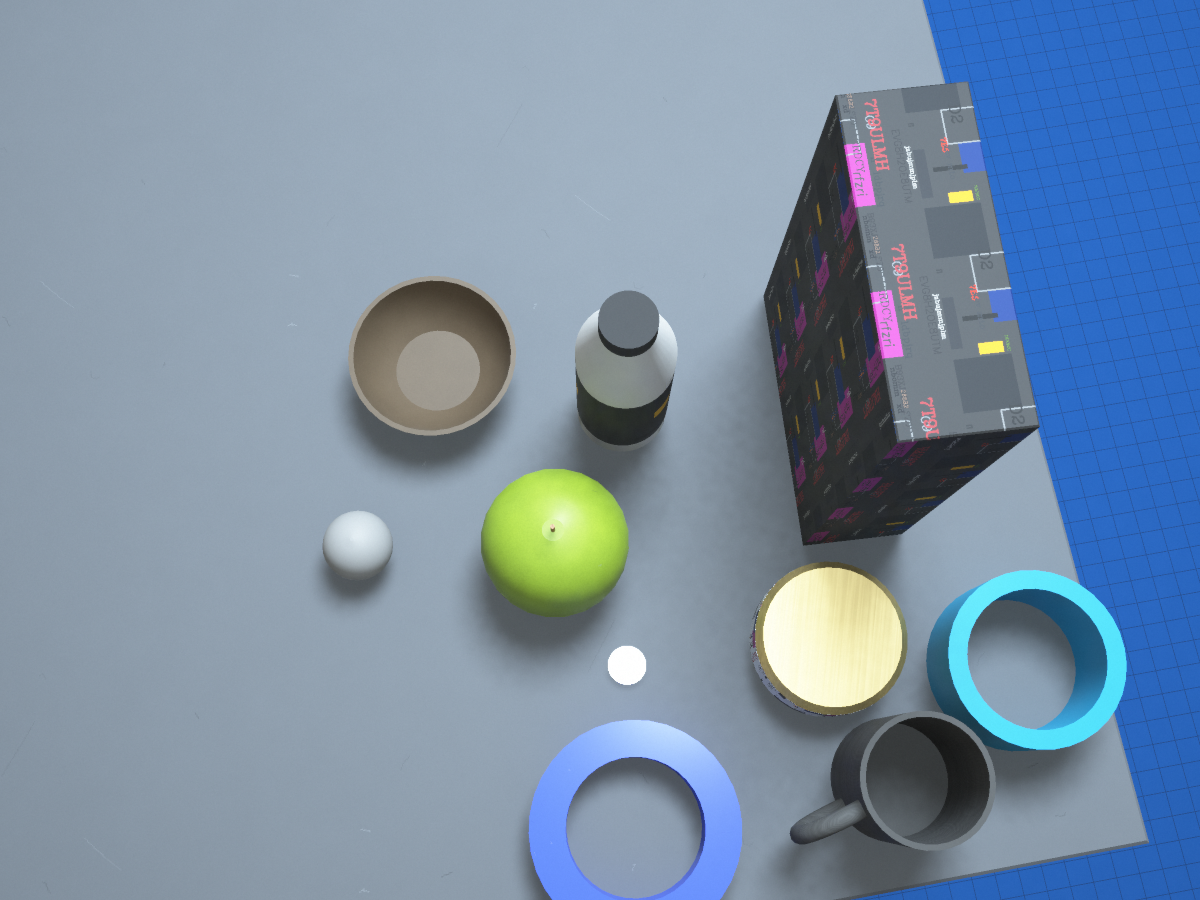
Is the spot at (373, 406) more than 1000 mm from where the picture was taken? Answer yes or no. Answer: No.
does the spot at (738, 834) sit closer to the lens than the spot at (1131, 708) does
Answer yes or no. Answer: Yes.
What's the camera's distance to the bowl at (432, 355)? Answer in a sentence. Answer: The distance between the camera and the bowl at (432, 355) comes out to 789 mm.
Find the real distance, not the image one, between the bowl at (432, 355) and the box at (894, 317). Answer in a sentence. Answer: Measured in 3D, the distance from the bowl at (432, 355) to the box at (894, 317) is 335 mm.
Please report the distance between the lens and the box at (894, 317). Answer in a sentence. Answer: The box at (894, 317) sits 541 mm from the camera.
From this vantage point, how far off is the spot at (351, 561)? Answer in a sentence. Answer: Measured from the camera, the spot at (351, 561) is 726 mm away.
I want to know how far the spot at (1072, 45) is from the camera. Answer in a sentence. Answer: The spot at (1072, 45) has a depth from the camera of 1904 mm.
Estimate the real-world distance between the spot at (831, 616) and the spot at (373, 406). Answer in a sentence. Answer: The straight-line distance between the spot at (831, 616) and the spot at (373, 406) is 287 mm.
